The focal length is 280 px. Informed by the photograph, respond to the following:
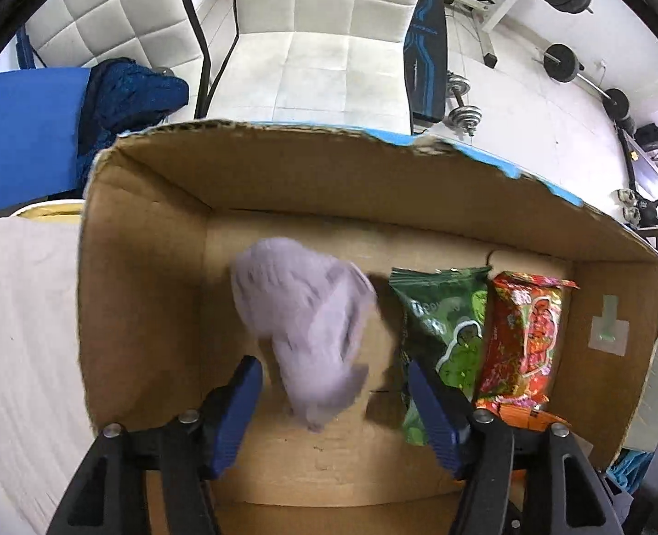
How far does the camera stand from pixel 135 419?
95 millimetres

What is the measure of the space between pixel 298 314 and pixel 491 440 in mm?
96

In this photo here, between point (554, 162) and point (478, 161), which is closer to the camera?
point (478, 161)

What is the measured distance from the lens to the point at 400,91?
538mm

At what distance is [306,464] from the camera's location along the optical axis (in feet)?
0.567

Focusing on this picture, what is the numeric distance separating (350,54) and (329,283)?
0.655 m

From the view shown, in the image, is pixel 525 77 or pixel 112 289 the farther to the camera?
pixel 525 77

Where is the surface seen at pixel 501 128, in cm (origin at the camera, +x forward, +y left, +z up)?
(101.3, -78.9, 65.5)

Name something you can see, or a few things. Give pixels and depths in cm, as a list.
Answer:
- cardboard box (147, 294): 11.3 cm
- green packet (442, 332): 14.6 cm
- lilac cloth (304, 335): 12.9 cm

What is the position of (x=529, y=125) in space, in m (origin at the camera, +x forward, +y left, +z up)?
(1.035, -1.012, 0.740)

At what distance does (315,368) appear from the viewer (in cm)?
13.0

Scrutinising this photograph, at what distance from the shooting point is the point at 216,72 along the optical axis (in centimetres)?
49.3

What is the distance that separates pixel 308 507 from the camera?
169 millimetres

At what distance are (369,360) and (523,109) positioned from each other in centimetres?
158.1

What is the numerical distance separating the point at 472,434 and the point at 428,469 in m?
0.170

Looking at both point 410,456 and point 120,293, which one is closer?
point 120,293

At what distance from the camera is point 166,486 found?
1.70 inches

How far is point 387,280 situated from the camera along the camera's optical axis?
0.590 ft
